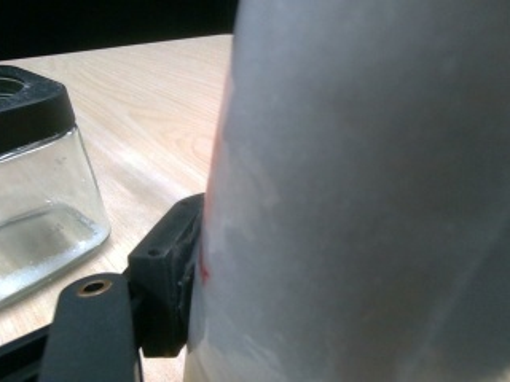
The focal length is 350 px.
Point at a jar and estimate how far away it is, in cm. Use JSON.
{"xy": [31, 223], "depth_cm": 14.7}
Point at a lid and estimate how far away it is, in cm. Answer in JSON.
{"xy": [11, 107], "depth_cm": 12.3}
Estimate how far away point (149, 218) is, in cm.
20.5
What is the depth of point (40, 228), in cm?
15.1
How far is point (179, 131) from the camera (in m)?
0.308
